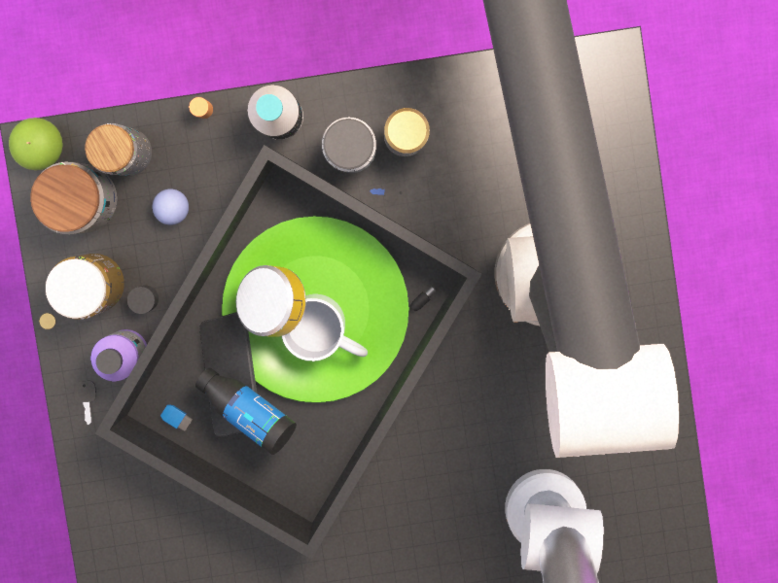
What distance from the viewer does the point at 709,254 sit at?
269.6 cm

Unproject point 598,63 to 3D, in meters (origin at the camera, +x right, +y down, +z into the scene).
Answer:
(0.265, -0.288, 1.759)

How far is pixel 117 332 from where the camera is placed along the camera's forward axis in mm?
1734

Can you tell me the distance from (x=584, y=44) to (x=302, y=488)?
2.198ft

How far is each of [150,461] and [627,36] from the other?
0.793m

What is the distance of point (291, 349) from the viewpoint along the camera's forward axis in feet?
5.547

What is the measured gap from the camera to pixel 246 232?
5.797ft

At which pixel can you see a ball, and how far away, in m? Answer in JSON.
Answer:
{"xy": [170, 207], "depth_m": 1.723}

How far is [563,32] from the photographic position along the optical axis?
1307 mm

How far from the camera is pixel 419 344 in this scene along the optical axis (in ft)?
5.791

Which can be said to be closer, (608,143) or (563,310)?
(563,310)

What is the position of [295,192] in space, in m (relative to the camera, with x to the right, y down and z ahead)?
(-0.119, -0.125, 1.764)

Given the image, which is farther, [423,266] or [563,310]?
[423,266]

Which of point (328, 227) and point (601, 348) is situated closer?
point (601, 348)

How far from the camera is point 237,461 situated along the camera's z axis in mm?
1786

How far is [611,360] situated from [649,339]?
0.504 metres

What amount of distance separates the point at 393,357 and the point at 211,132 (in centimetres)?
36.6

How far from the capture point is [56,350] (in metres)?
1.778
